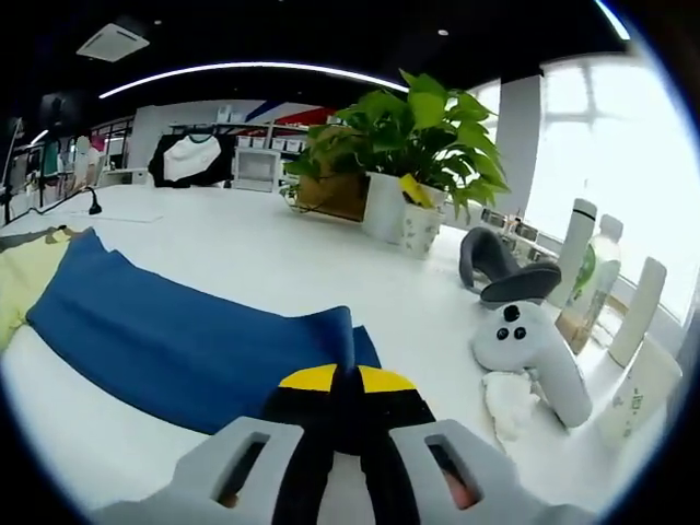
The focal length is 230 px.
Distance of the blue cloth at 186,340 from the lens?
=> Estimated at 10.8 centimetres.
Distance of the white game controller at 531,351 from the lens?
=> Estimated at 11.3 centimetres.
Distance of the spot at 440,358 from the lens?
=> Estimated at 15.1 centimetres.
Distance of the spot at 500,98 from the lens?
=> Estimated at 171.3 centimetres.
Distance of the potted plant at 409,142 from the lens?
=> Estimated at 36.1 centimetres.
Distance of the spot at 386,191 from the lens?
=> Estimated at 42.0 centimetres.
